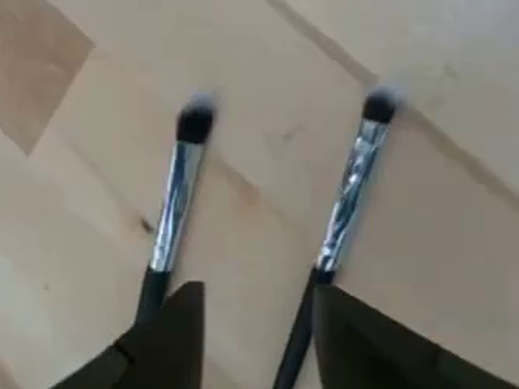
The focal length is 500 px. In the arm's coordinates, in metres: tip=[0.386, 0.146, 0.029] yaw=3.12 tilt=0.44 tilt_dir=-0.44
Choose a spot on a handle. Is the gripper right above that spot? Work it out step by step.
Handle: pixel (293, 357)
Where the gripper would land: (301, 261)
Error right in the picture ≈ 0.000 m
Error up in the picture ≈ -0.029 m
Picture right, in the arm's axes = (cos(yaw), sin(yaw)) = (cos(3.12), sin(3.12)) = (-1.000, 0.022)
Picture up, in the arm's axes = (-sin(yaw), cos(yaw)) = (-0.022, -1.000)
Move = error right × picture right + error up × picture up = 0.000 × (-1.000, 0.022) + (-0.029) × (-0.022, -1.000) = (0.001, 0.029) m
Target = tip + move = (0.386, 0.146) + (0.001, 0.029) = (0.387, 0.175) m
Length of the move = √(0.001² + 0.029²) = 0.029 m
Lined up (within 0.02 m)? 0.029 ≥ 0.02, so no
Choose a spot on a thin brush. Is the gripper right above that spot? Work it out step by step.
Thin brush: pixel (383, 99)
Where the gripper would land: (301, 261)
Error right in the picture ≈ 0.020 m
Error up in the picture ≈ 0.044 m
Picture right, in the arm's axes = (cos(yaw), sin(yaw)) = (cos(3.12), sin(3.12)) = (-1.000, 0.022)
Picture up, in the arm's axes = (-sin(yaw), cos(yaw)) = (-0.022, -1.000)
Move = error right × picture right + error up × picture up = 0.020 × (-1.000, 0.022) + 0.044 × (-0.022, -1.000) = (-0.021, -0.044) m
Target = tip + move = (0.386, 0.146) + (-0.021, -0.044) = (0.365, 0.102) m
Length of the move = √((-0.021)² + (-0.044)²) = 0.049 m
Lined up (within 0.02 m)? 0.049 ≥ 0.02, so no
